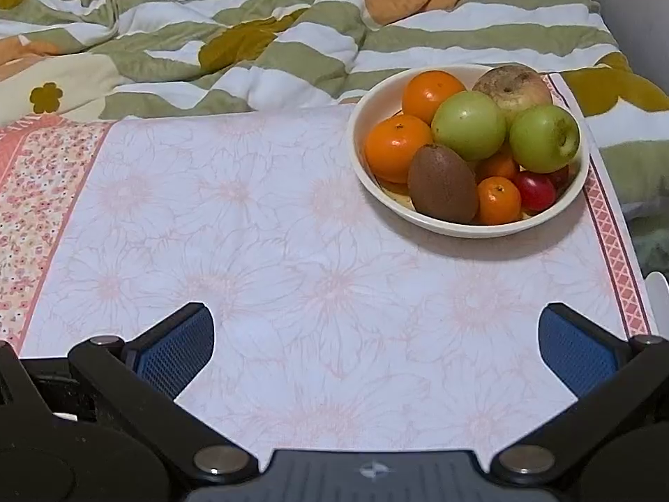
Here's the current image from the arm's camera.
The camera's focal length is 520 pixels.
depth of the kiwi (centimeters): 35.3
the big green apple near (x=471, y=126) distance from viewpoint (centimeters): 36.9
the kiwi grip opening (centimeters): 5.0
